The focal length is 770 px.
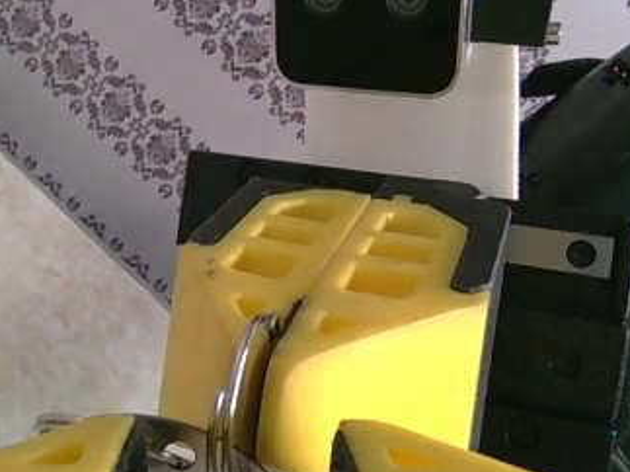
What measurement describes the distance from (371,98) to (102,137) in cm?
59.0

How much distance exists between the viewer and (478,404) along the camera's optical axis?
0.127 metres

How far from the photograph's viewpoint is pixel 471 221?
14.3 cm

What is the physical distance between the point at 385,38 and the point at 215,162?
0.160 ft

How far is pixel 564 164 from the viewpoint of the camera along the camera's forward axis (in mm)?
239

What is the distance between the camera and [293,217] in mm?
148

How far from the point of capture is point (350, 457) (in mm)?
84

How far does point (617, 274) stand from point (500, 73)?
0.049 meters

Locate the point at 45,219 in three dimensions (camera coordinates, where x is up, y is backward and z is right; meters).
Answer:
(0.014, -0.622, -0.224)

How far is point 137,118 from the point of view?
711 mm

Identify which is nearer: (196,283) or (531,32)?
(196,283)

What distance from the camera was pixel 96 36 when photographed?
0.692 m

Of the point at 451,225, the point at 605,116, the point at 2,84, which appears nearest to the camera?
the point at 451,225

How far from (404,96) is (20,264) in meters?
0.455

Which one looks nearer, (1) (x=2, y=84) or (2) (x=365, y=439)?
(2) (x=365, y=439)

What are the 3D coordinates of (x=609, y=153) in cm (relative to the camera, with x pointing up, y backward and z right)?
(2.5, -23.4, 8.6)

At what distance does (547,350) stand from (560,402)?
11 mm

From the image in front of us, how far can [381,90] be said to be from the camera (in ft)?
0.562

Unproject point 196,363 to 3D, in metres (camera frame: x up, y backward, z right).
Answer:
(-0.019, -0.114, -0.018)

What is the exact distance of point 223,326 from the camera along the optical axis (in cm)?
10.9

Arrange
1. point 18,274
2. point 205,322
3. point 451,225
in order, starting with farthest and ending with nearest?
point 18,274, point 451,225, point 205,322

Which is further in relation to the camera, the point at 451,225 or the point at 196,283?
the point at 451,225
